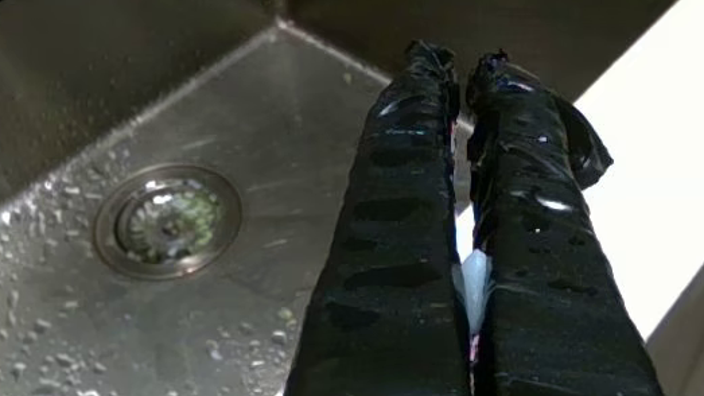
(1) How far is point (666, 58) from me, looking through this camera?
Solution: Roughly 47.7 cm.
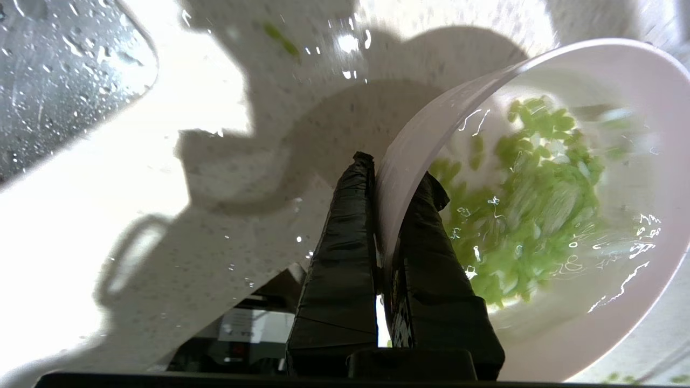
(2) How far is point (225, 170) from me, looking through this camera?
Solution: Roughly 17.0 cm.
